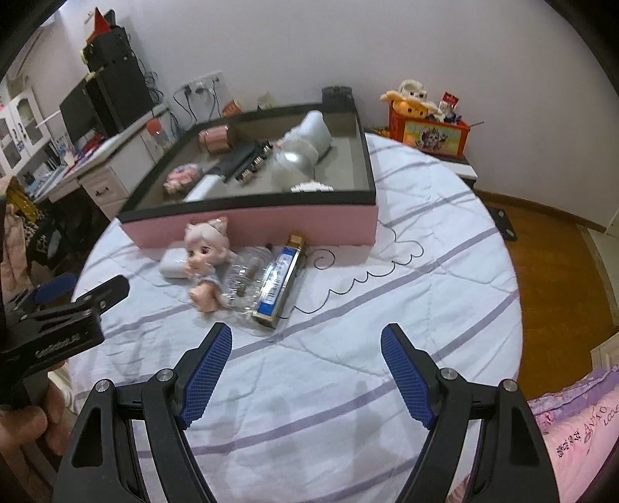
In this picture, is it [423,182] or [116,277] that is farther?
[423,182]

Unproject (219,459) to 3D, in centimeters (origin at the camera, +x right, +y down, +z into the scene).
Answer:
(-6.0, 13.7, 11.8)

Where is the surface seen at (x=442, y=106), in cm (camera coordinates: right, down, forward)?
(62.1, -71.3, 76.3)

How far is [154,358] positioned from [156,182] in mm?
236

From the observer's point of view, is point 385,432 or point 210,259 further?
point 210,259

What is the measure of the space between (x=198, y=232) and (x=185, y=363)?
0.133 metres

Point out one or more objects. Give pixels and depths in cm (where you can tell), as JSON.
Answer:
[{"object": "blue-and-gold box", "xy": [279, 284], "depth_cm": 17.8}, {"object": "clear bottle", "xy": [244, 277]}]

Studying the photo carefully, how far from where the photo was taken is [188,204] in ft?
0.630

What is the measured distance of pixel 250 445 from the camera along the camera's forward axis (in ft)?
0.409

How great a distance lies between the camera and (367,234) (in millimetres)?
198

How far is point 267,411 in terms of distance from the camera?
0.457 ft

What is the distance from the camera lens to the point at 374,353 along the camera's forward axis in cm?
15.4

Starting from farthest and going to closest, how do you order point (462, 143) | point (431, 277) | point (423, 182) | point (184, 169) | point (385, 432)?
1. point (462, 143)
2. point (184, 169)
3. point (423, 182)
4. point (431, 277)
5. point (385, 432)

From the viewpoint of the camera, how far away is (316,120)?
0.871ft

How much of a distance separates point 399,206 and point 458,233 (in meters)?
0.069

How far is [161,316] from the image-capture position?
0.193 m

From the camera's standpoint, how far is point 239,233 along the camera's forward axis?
8.38 inches

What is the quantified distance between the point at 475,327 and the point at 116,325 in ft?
1.111
